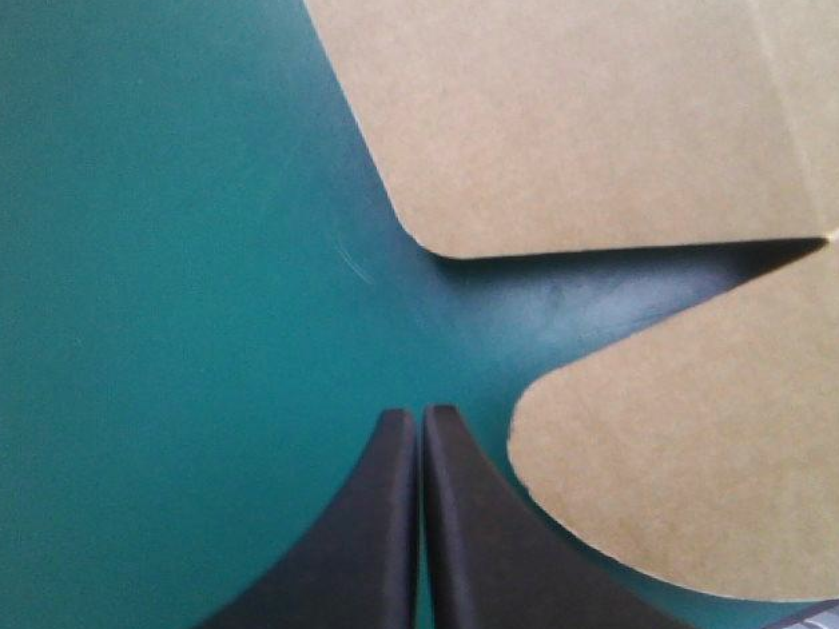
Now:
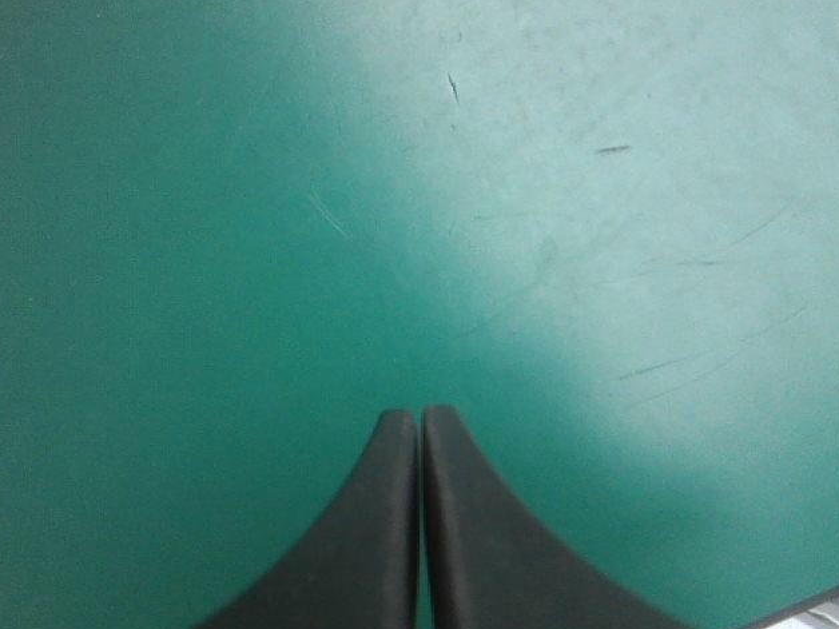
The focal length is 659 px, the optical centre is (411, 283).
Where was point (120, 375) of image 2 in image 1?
[166, 412]
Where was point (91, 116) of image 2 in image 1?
[137, 175]
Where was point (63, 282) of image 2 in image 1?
[113, 326]
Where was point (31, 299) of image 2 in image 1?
[83, 342]
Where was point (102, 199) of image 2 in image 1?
[148, 250]
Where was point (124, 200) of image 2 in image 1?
[168, 252]
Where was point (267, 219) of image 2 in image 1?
[299, 268]
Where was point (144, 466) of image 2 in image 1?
[189, 495]
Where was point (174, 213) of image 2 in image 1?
[214, 262]
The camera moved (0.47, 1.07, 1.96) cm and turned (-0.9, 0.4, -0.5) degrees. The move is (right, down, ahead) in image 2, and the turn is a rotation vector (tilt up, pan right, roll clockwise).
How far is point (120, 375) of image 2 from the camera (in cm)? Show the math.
Same point in image 1: (166, 412)
Lens distortion: small
Without the rotation = (166, 412) rotated by (0.9, -0.4, 0.5) degrees = (160, 399)
Shift in x = 160 - 120 = 40 px
Pixels from centre = 160 - 411 = -251 px
Depth = (focal length * move right - pixels from centre * move ahead) / shift = (659 * 0.47 - (-251) * 1.96) / 40 = (309.73 - (-491.96)) / 40 = 801.69 / 40 = 20.0 cm
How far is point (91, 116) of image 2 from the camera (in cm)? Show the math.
Same point in image 1: (137, 175)
Lens distortion: small
Without the rotation = (137, 175) rotated by (0.9, -0.4, 0.5) degrees = (132, 162)
Shift in y = 162 - 116 = 46 px
Pixels from centre = 162 - 283 = -121 px
Depth = (focal length * move down - pixels from centre * move ahead) / shift = (659 * 1.07 - (-121) * 1.96) / 46 = (705.13 - (-237.16)) / 46 = 942.29 / 46 = 20.5 cm
